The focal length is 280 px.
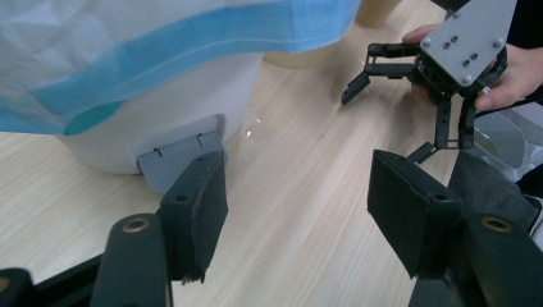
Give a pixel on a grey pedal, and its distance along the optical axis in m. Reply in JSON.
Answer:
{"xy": [179, 159], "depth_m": 0.226}

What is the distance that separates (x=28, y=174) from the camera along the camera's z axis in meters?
0.224

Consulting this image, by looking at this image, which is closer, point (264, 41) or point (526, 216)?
point (264, 41)

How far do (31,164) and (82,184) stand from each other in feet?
0.146

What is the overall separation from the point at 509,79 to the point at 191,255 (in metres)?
0.327

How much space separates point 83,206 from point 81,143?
0.069 meters

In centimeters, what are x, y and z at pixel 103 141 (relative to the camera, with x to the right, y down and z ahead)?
(-11.0, -0.8, 18.0)

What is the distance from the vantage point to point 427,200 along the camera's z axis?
0.236 ft

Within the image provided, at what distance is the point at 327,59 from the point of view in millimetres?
364

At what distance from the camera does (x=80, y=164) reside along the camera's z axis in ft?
0.774

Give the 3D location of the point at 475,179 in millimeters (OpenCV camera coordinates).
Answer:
(296, 38, 400)

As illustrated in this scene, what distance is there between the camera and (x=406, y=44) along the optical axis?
287mm

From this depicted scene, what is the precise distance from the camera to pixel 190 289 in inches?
8.47

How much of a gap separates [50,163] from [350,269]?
0.274 m

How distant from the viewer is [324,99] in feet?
1.092

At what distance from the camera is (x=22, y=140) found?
233mm

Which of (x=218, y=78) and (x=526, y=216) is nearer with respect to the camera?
(x=218, y=78)

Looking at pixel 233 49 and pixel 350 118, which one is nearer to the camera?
pixel 233 49
